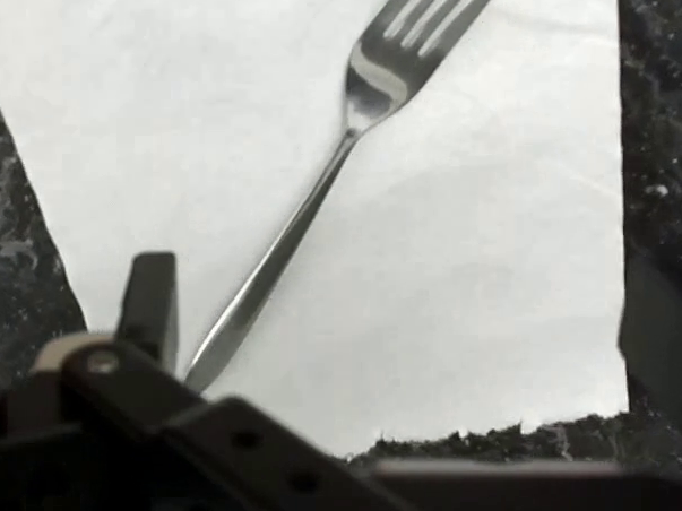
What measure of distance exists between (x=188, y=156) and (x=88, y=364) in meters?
0.169

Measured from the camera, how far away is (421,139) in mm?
275

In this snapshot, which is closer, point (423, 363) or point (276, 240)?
point (276, 240)

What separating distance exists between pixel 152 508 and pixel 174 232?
197 mm

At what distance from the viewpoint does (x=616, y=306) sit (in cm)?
31.4

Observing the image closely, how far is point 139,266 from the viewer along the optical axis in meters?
0.142

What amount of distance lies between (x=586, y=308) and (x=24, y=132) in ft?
0.682

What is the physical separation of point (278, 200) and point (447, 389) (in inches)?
4.09

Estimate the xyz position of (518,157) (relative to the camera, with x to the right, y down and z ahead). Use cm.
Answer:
(5.8, -3.3, 28.1)

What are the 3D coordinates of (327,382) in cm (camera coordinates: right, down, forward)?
(-0.6, 4.9, 32.4)

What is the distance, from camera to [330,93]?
0.866 ft

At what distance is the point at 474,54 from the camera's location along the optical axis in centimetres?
26.1

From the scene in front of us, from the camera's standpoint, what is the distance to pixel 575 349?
32.3 centimetres

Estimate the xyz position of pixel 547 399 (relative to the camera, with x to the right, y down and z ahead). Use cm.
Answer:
(7.8, 5.5, 33.5)

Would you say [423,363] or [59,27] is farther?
[423,363]

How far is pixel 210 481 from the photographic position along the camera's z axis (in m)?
0.086

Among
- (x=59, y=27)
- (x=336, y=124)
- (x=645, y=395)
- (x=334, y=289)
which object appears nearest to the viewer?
(x=59, y=27)

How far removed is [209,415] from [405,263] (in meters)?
0.206

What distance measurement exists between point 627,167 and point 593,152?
1.3cm

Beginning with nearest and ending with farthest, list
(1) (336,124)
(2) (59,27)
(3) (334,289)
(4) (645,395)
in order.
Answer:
(2) (59,27) < (1) (336,124) < (3) (334,289) < (4) (645,395)

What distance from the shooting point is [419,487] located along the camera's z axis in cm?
9.6

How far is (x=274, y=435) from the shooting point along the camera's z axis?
0.093 metres

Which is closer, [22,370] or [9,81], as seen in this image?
[9,81]
